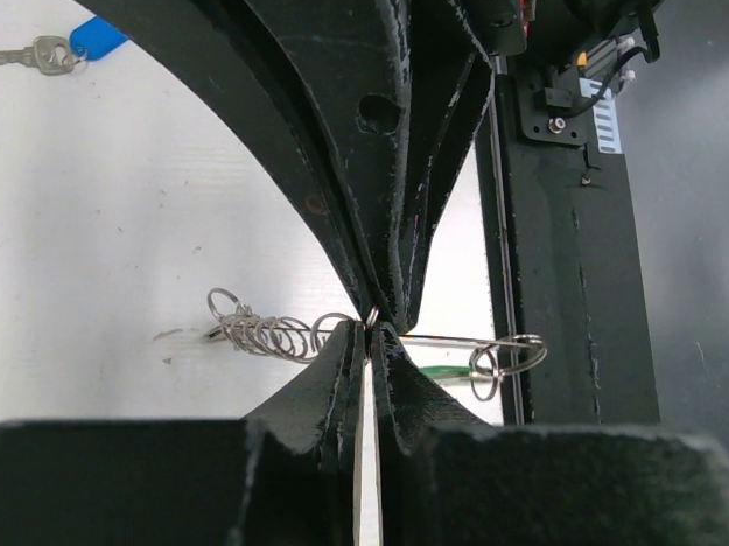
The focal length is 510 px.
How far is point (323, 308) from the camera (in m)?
0.347
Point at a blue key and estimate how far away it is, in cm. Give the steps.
Location: (93, 39)
Opposite edges: (85, 23), (106, 54)
Size in the image = sqrt((106 - 85)^2 + (54 - 23)^2) = 37 px
Actual size: about 2.3 cm
Depth = focal length * actual size / size in the image = 510 * 2.3 / 37 = 31.7 cm
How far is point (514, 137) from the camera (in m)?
0.432
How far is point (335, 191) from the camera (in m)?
0.115
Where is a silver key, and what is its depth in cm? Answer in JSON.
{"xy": [49, 56], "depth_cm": 31.6}
